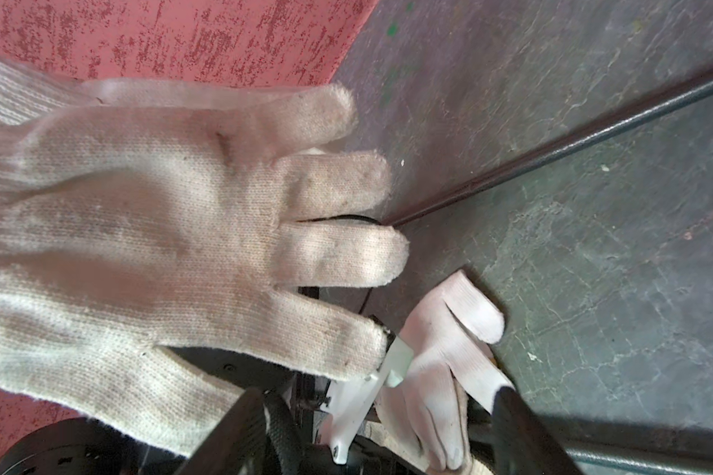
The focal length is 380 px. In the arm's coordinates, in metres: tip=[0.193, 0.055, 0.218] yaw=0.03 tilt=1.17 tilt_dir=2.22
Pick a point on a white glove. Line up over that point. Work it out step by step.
White glove: pixel (444, 333)
Spot straight below the gripper: (684, 386)
Gap right in the picture ≈ -0.157 m
Gap up in the picture ≈ 0.033 m
Picture right, in the arm's axes = (cos(yaw), sin(yaw)) = (cos(0.03), sin(0.03)) = (1.000, 0.030)
Picture up, in the arm's axes = (-sin(yaw), cos(yaw)) = (-0.030, 1.000)
Move = gap right × picture right + gap up × picture up = -0.157 × (1.000, 0.030) + 0.033 × (-0.030, 1.000) = (-0.158, 0.028) m
New position = tip + move = (0.193, 0.055) + (-0.158, 0.028) = (0.035, 0.083) m
Distance to move = √((-0.158)² + 0.028²) = 0.160 m
Lined up before moving (within 0.02 m)? 0.160 ≥ 0.02, so no
